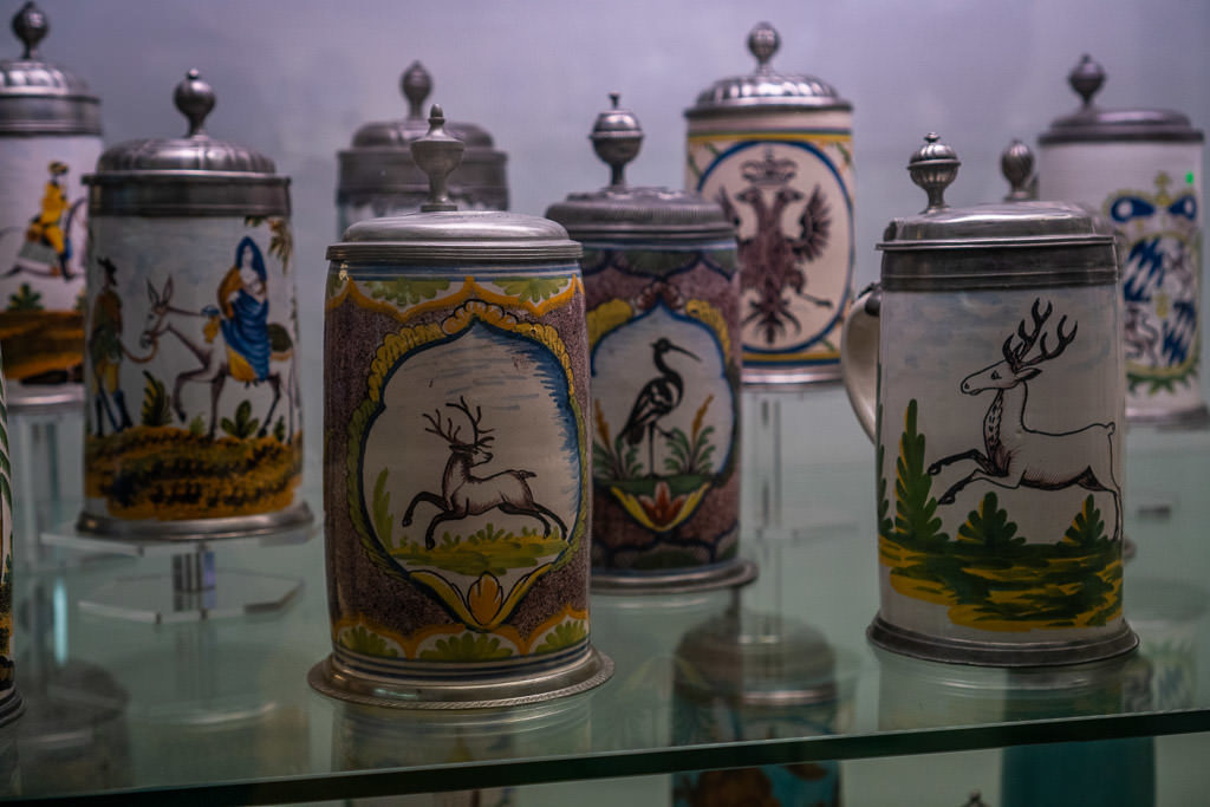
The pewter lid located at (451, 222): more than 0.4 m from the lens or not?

yes

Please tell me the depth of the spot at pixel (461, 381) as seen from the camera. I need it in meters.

1.010 m

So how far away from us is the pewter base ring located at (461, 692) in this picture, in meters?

1.035 m

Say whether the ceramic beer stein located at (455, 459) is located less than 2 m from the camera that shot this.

yes

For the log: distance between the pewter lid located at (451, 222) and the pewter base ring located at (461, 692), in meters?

0.199 m

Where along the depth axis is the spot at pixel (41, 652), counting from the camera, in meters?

1.160 m

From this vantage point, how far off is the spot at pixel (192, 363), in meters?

1.183 m

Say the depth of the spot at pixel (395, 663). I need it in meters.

1.042 m

